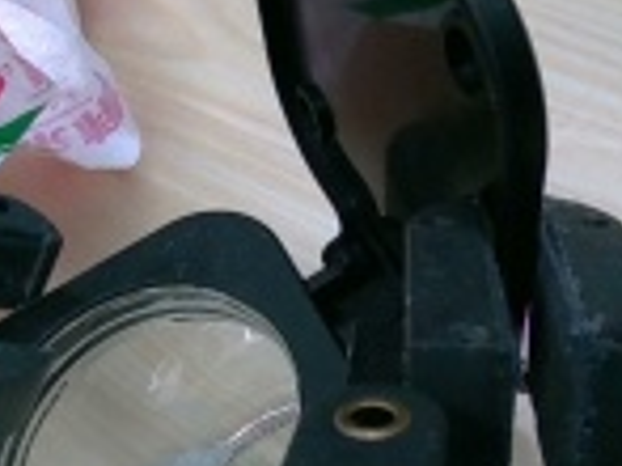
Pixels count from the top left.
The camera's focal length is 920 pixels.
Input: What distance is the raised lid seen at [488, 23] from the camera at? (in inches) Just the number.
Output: 3
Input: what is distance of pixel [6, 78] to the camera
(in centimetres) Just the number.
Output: 26
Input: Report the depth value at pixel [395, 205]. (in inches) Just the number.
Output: 5
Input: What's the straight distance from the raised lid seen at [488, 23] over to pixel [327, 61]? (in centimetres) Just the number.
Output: 7
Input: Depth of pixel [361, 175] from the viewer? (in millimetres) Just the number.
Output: 145
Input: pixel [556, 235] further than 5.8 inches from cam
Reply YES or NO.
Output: NO
